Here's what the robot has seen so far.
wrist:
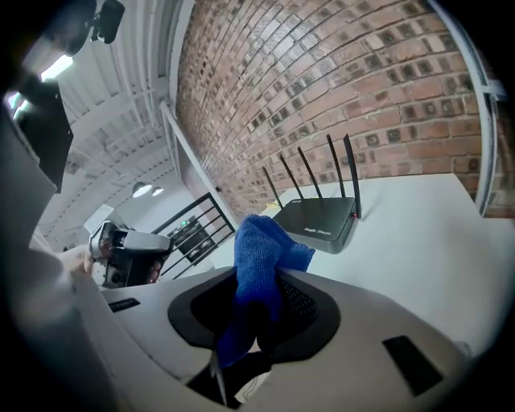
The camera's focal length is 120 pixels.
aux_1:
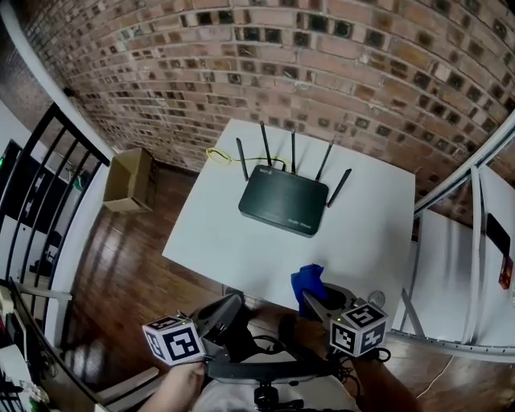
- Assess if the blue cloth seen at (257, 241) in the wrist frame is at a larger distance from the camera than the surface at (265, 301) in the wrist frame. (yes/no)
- Yes.
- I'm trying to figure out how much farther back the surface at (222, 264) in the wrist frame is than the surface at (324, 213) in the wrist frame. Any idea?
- Around 11.4 centimetres.
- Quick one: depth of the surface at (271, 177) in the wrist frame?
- Around 86.3 centimetres.
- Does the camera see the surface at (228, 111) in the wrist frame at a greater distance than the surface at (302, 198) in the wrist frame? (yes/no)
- Yes.
